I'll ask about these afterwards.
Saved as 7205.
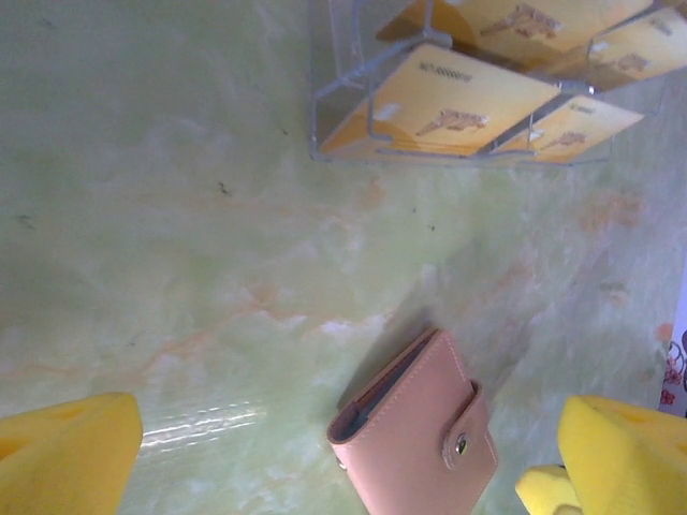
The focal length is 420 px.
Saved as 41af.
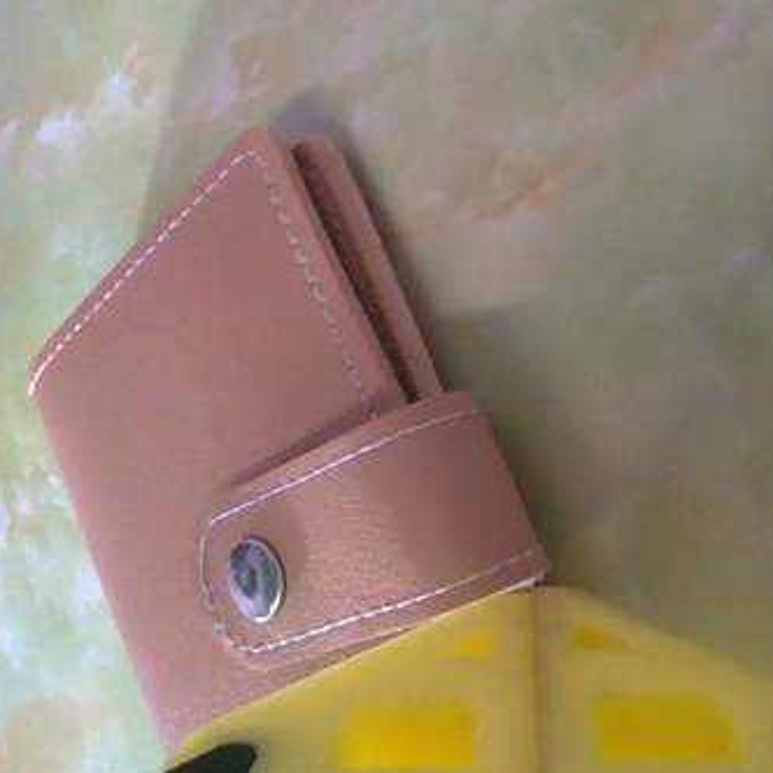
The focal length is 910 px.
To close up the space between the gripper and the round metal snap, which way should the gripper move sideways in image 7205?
right

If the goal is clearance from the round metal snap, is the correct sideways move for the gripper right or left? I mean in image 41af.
right

